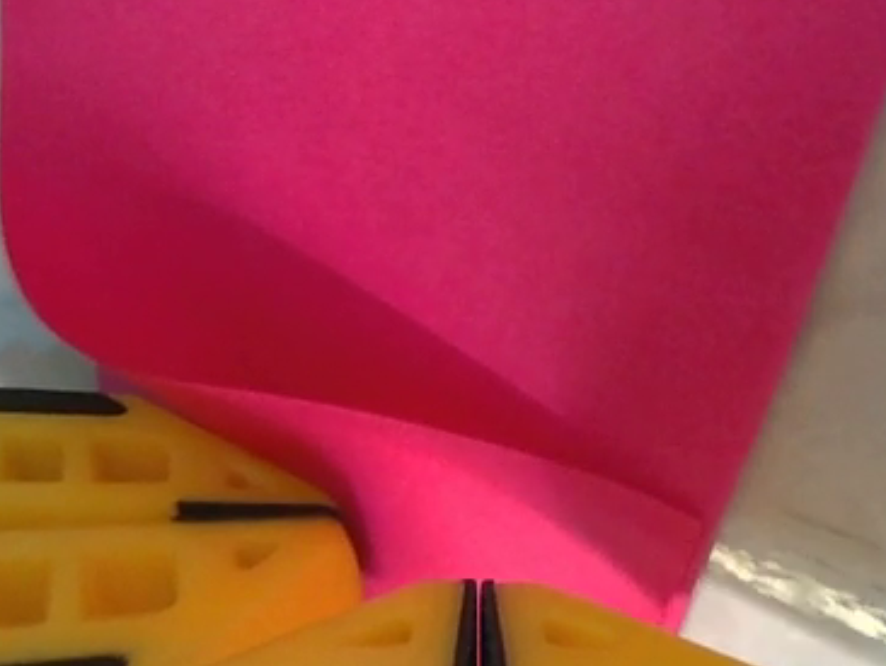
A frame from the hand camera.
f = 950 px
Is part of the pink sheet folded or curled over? Yes, the lower part of the pink sheet is curled over.
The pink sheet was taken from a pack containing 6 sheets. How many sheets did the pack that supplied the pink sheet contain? The pack contained 6 sheets.
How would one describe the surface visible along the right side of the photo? A pale greyish surface with a shiny patch
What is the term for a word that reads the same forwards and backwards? A palindrome
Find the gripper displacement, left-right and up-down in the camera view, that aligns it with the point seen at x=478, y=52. left 0 millimetres / up 53 millimetres
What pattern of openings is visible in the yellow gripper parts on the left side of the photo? Rows of recessed, roughly rectangular holes
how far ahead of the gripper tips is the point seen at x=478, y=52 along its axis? 14 millimetres
